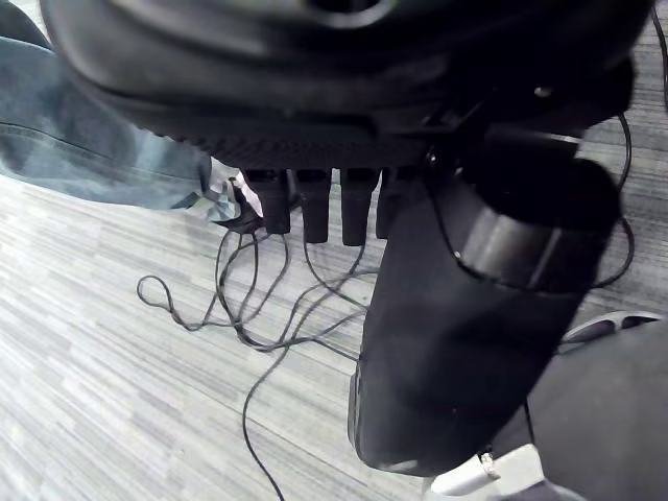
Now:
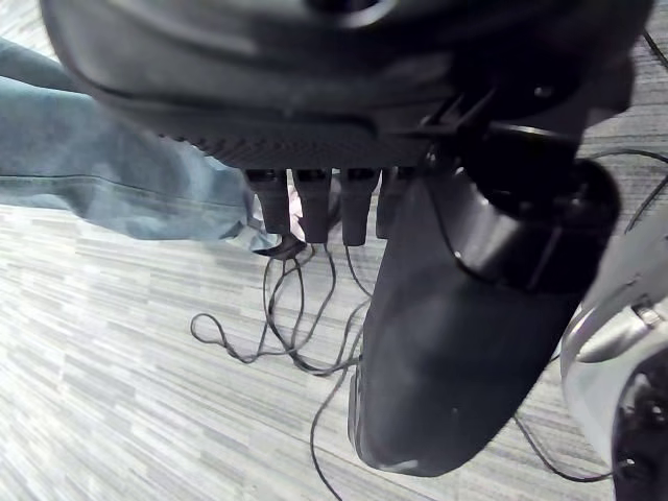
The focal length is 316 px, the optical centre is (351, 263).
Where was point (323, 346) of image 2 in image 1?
[268, 323]
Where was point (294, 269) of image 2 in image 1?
[251, 244]
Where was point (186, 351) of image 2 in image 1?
[129, 311]
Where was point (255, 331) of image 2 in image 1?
[203, 300]
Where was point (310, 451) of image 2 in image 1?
[242, 421]
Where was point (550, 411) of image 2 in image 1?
hidden
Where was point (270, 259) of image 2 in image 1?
[228, 230]
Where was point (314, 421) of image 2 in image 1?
[250, 393]
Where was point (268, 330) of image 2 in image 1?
[217, 301]
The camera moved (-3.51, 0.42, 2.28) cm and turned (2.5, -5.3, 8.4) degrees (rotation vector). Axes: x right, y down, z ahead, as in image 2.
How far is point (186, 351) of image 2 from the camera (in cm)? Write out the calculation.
Same point in image 1: (129, 311)
Lens distortion: small
Corrected for the turn = (129, 311) rotated by (-2.5, 5.3, -8.4) degrees = (178, 351)
Shift in x = 178 - 186 = -8 px, too small to triangulate
Depth ≈ 93.8 cm
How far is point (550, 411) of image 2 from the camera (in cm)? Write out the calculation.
Same point in image 1: hidden, so can't triangulate
Depth ≈ 52.7 cm
